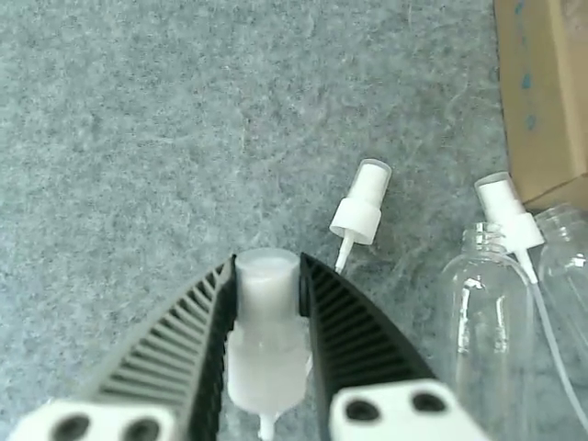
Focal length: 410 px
Prompt: Work out how far the point at x=150, y=213 is from the camera's viewpoint. Use cm. Answer in JSON.
Response: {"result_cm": 21.5}

Prompt: Give the depth of the point at x=254, y=341 relative to the camera. Use cm. Answer in JSON.
Response: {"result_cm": 13.0}

Prompt: Work out how far the point at x=239, y=399 is from the camera's viewpoint. Use cm. Answer in JSON.
Response: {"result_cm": 13.7}

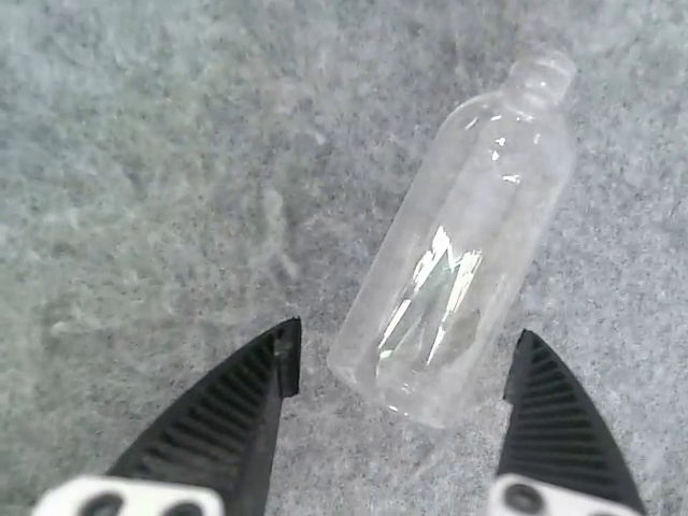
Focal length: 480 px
Prompt: Work out how far the point at x=492, y=306 is from the camera's viewpoint. Use cm. Answer in JSON.
Response: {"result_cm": 18.1}

Prompt: Give the depth of the capless bottle located at x=461, y=247 relative to the camera. Use cm. Answer in JSON.
Response: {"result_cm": 17.3}

Prompt: Work out how far the point at x=109, y=223 is from the camera's viewpoint. Use cm. Answer in JSON.
Response: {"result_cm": 13.7}

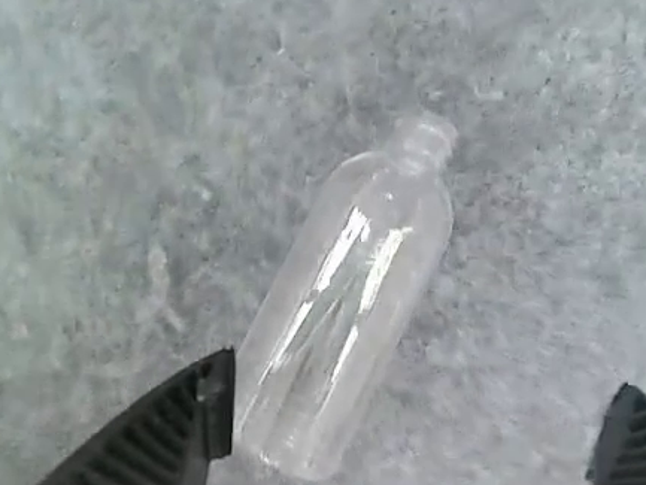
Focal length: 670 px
Prompt: Work out how far the point at x=360, y=363 is from the camera's viewpoint. Use cm. Answer in JSON.
Response: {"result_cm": 23.4}

Prompt: Give the depth of the uncapped bottle located at x=348, y=300 relative to the camera. Use cm. Answer in JSON.
Response: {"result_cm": 23.1}

Prompt: Work out how far the point at x=243, y=161 is from the camera's viewpoint. Use cm. Answer in JSON.
Response: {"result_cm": 21.6}

